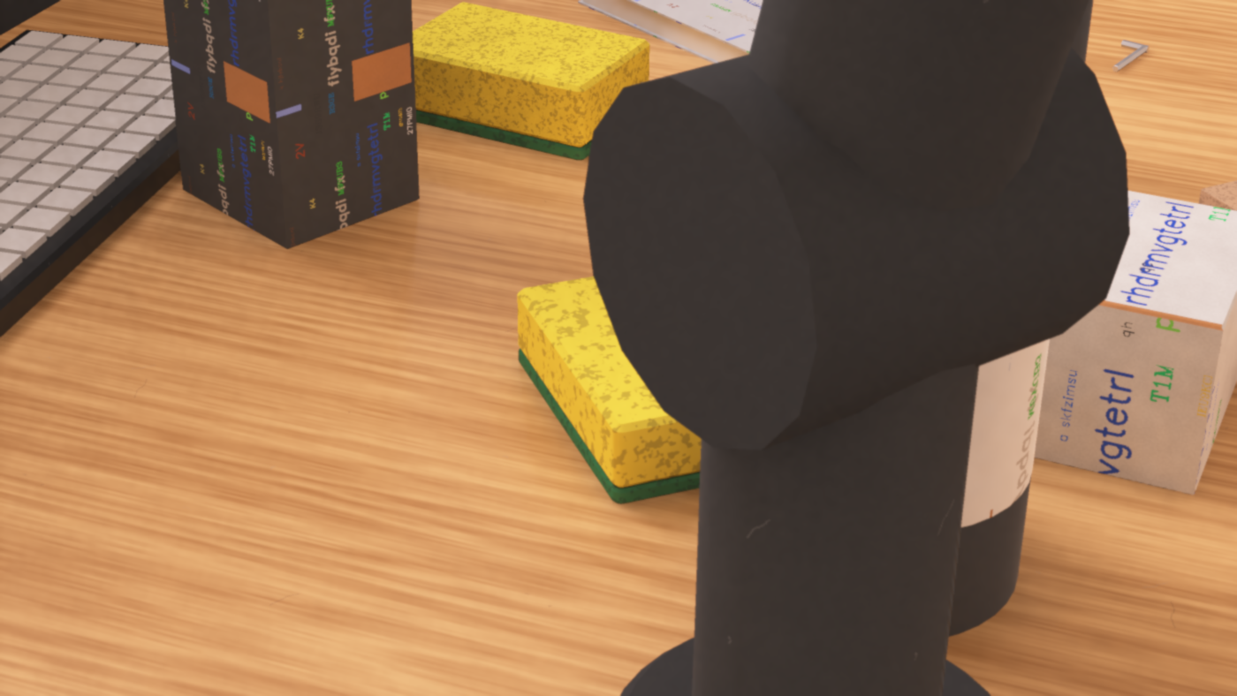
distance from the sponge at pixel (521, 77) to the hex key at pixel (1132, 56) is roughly 0.314 m
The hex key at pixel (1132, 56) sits 1.023 m from the camera.
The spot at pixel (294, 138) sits 0.822 m from the camera.
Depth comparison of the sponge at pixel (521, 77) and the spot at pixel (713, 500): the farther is the sponge at pixel (521, 77).
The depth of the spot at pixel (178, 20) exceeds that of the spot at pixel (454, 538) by 0.172 m.
